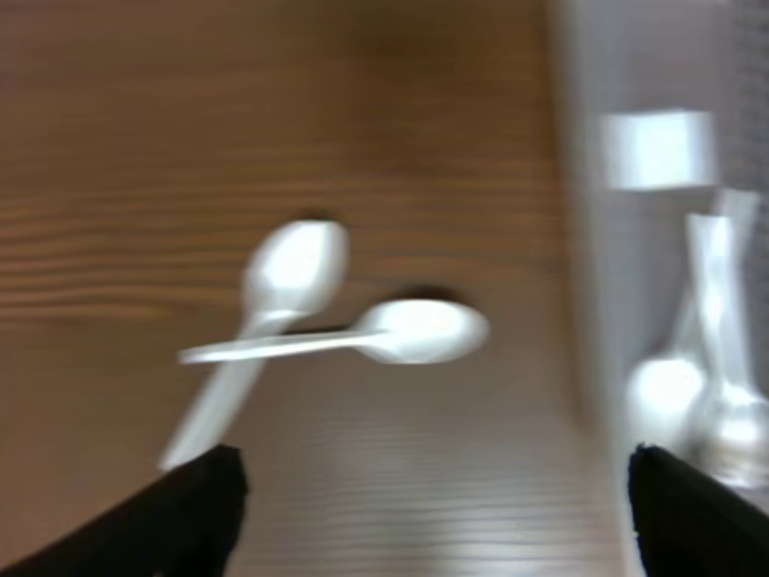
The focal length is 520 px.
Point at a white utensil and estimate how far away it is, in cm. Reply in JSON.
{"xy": [739, 455], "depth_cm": 31.7}
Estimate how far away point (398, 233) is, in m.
0.314
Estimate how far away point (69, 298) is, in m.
0.312
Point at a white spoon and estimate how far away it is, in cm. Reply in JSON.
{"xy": [297, 263], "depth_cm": 30.0}
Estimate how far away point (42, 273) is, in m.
0.311
